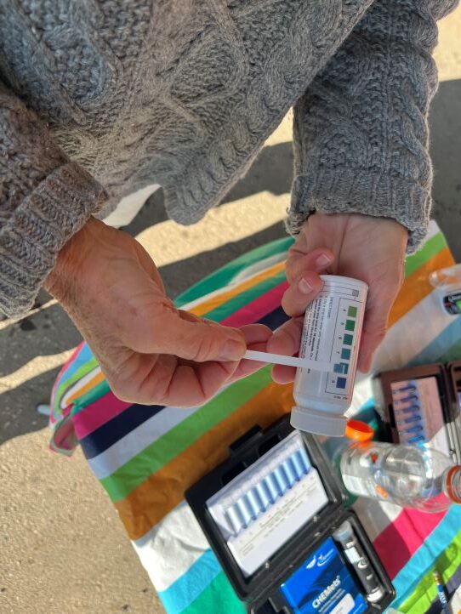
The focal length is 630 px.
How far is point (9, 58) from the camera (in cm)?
34.9
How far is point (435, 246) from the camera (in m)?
0.799
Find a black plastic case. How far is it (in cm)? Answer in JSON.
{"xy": [299, 543], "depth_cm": 61.1}
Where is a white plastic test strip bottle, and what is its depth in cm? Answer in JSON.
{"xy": [332, 349], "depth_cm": 46.9}
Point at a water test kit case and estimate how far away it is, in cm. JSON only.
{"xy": [282, 526], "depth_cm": 61.0}
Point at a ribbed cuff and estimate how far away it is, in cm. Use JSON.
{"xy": [361, 198], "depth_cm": 47.4}
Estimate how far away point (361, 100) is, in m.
0.474
